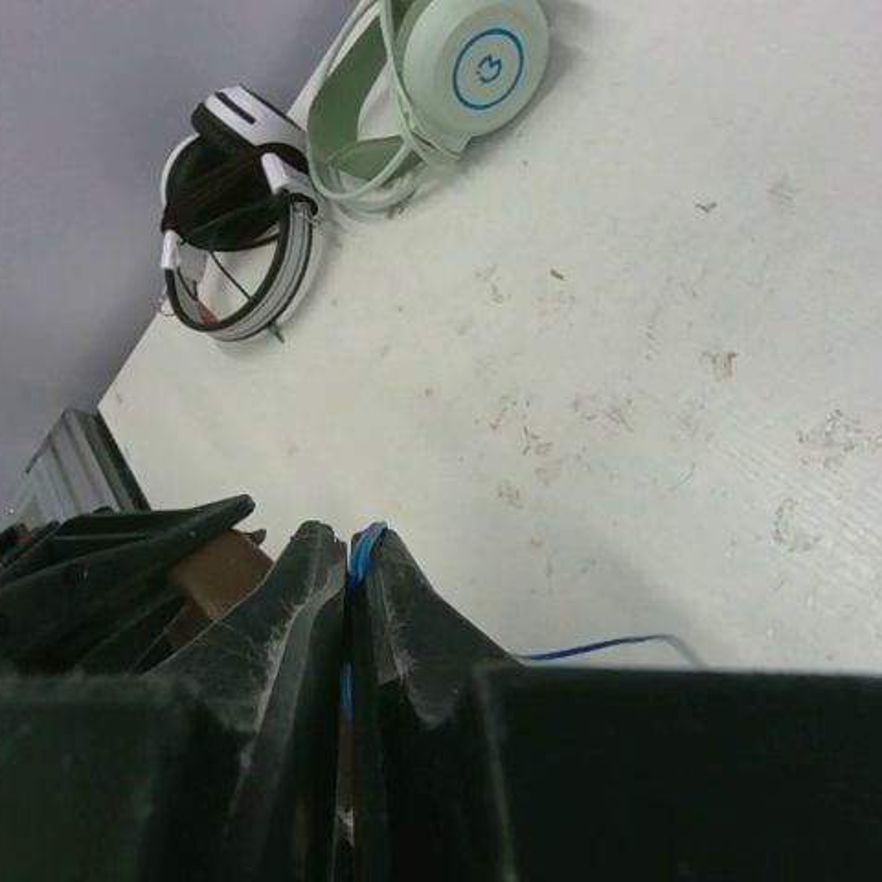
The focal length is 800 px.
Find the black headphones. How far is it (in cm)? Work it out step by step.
Pixel: (236, 173)
Edge pixels: (239, 87), (239, 339)
Span in the image = 339 − 87 = 252 px
Actual span ≈ 20.4 cm
Distance from the camera = focal length × actual span / span in the image = 800 × 20.4 / 252 = 64.8 cm
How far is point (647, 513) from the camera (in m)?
0.407
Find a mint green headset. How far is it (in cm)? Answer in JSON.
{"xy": [458, 50], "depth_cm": 49.9}
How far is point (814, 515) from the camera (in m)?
0.356
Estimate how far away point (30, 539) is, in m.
0.305
